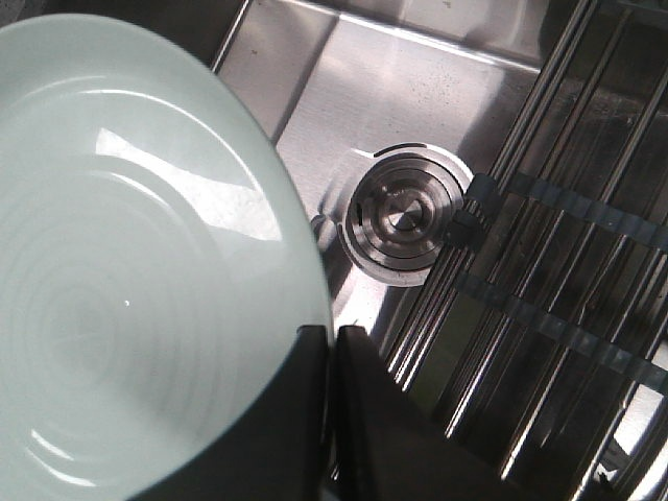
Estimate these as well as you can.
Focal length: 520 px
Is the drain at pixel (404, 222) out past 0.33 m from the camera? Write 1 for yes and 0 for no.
1
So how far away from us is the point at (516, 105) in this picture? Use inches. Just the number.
18.4
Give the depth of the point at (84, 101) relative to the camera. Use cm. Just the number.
16.4
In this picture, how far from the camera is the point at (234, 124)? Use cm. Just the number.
14.2
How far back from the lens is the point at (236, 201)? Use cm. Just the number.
14.7
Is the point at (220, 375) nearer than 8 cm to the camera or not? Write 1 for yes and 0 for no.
0
